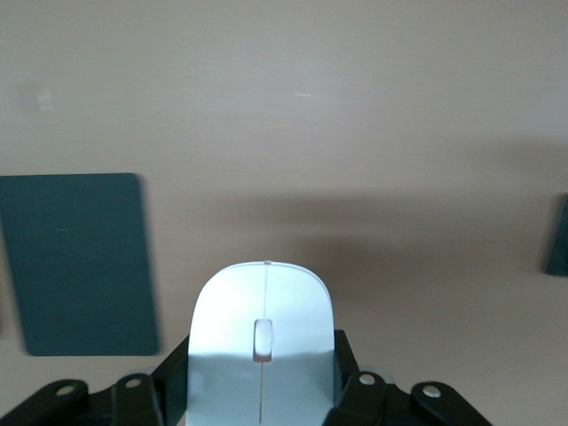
Can you tell how far the white mouse at (262, 341) is from the camera? A rough figure will do. Spell it out.
One hundred thirty-five millimetres

Is the separation between the surface at (46, 294) and the camera under 200 millimetres?
No

For this image, determine the depth of the surface at (147, 327). A rough figure will do. Spell it out.
Three hundred eighty-five millimetres

From where this photo was taken, how far away is the surface at (220, 23)? A rough figure will do. Spell it out.
Three hundred sixteen millimetres

How far is the white mouse at (262, 341) from the surface at (147, 327)? A rough figure will do. Spell it out.
Two hundred ninety-nine millimetres

